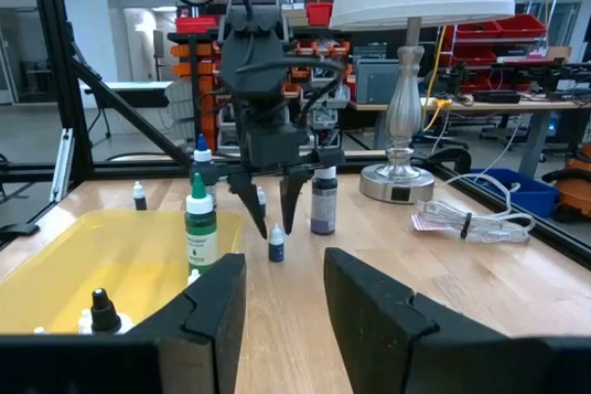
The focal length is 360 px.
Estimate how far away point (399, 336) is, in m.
0.063
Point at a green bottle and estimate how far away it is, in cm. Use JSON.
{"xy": [201, 219], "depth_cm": 36.5}
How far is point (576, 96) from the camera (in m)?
2.638
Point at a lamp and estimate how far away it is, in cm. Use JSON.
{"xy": [395, 182], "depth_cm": 59.3}
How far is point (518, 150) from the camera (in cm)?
341.1
